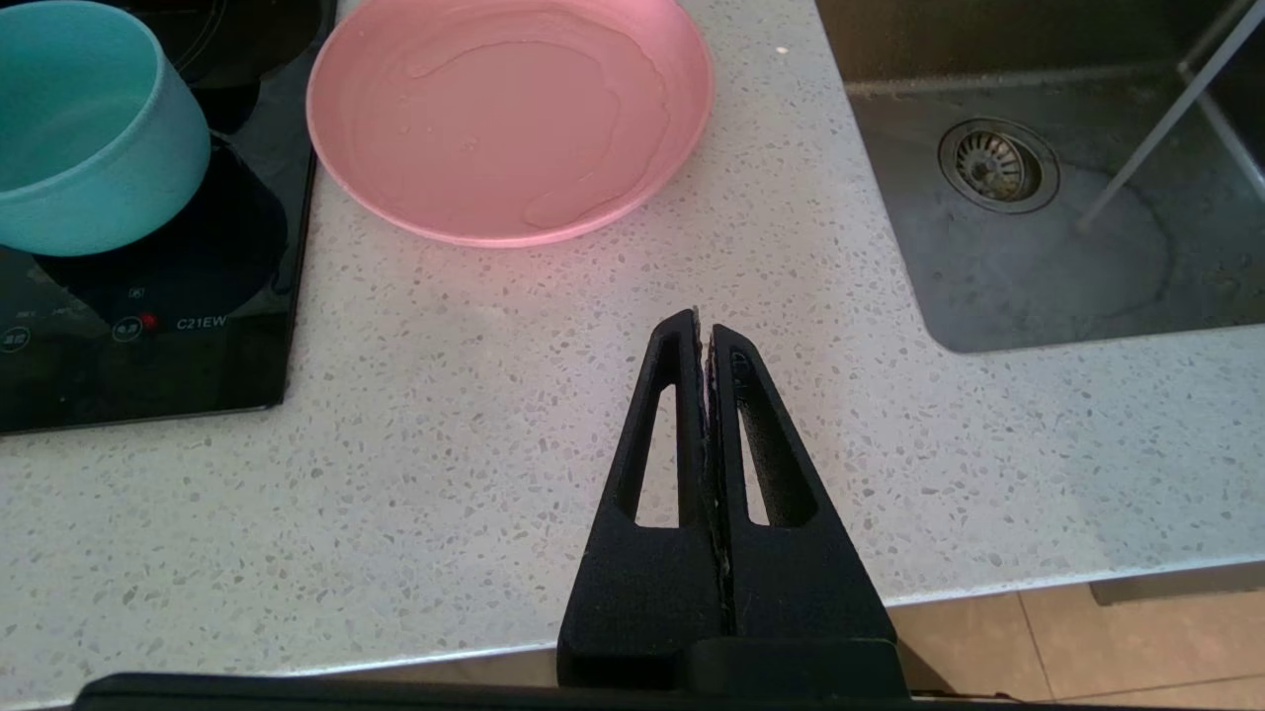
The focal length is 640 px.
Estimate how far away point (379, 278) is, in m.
0.312
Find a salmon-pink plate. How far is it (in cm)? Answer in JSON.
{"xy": [509, 115], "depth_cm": 35.2}
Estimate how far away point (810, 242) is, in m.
0.324
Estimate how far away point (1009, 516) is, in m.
0.266
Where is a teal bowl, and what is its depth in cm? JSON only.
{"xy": [88, 129], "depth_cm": 32.6}
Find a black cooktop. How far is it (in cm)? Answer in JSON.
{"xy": [148, 325], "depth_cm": 29.1}
